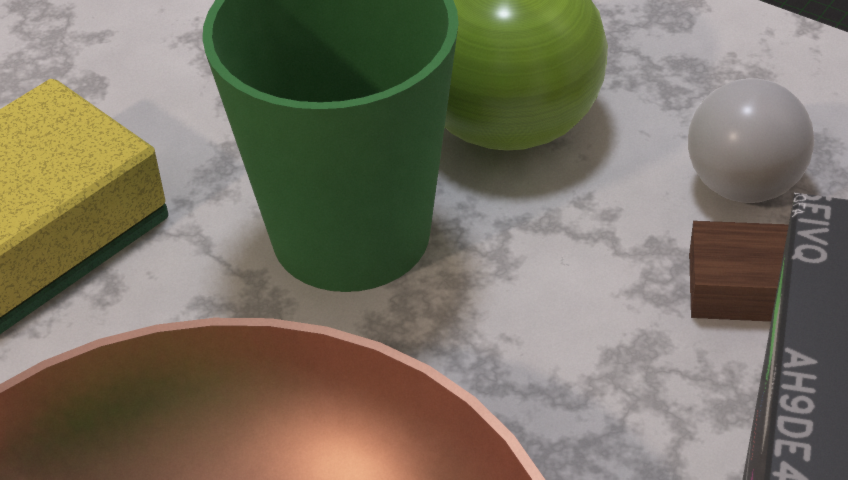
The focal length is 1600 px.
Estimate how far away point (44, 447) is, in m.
0.463
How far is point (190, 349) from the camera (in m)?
0.471
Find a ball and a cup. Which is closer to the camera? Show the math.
Ball: pixel (750, 140), depth ≈ 53.1 cm
Cup: pixel (339, 155), depth ≈ 48.1 cm
Compare the depths: 48.1 < 53.1
Closer: cup
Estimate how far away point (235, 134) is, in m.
0.502
